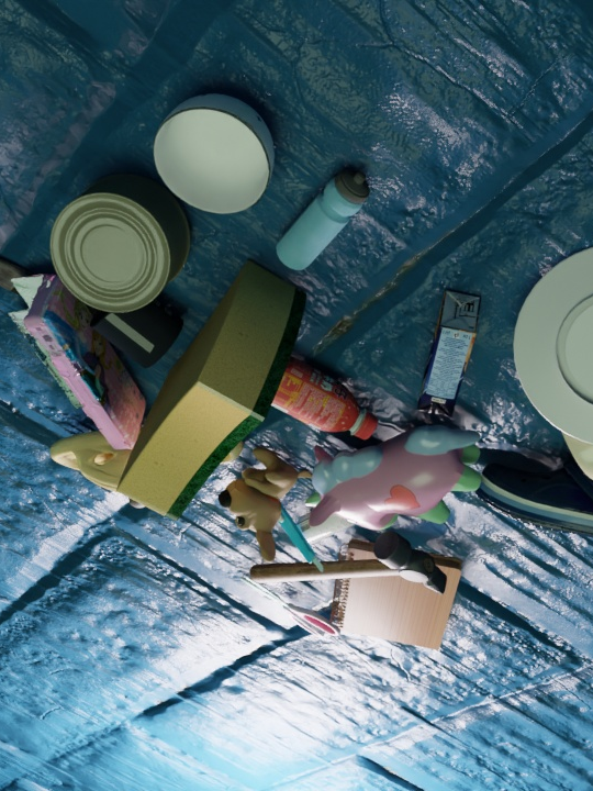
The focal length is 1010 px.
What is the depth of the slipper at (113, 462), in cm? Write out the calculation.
Opposite edges: (51, 445), (235, 459)
Actual size across the line of sight ≈ 23.6 cm
Size in the image = √((235 - 51)² + (459 - 445)²) = 185 px
Distance from the camera = focal length × actual size / size in the image = 1010 × 23.6 / 185 = 128.8 cm
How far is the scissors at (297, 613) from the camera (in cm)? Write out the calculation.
Opposite edges: (247, 577), (331, 637)
Actual size across the line of sight ≈ 15.6 cm
Size in the image = √((331 - 247)² + (637 - 577)²) = 103 px
Distance from the camera = focal length × actual size / size in the image = 1010 × 15.6 / 103 = 153.0 cm
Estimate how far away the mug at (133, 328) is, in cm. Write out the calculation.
Opposite edges: (103, 315), (156, 363)
Actual size across the line of sight ≈ 8.0 cm
Size in the image = √((156 - 103)² + (363 - 315)²) = 72 px
Distance from the camera = focal length × actual size / size in the image = 1010 × 8.0 / 72 = 112.2 cm
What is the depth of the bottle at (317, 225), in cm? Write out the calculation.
Opposite edges: (363, 172), (283, 265)
Actual size across the line of sight ≈ 12.1 cm
Size in the image = √((363 - 283)² + (265 - 172)²) = 123 px
Distance from the camera = focal length × actual size / size in the image = 1010 × 12.1 / 123 = 99.4 cm
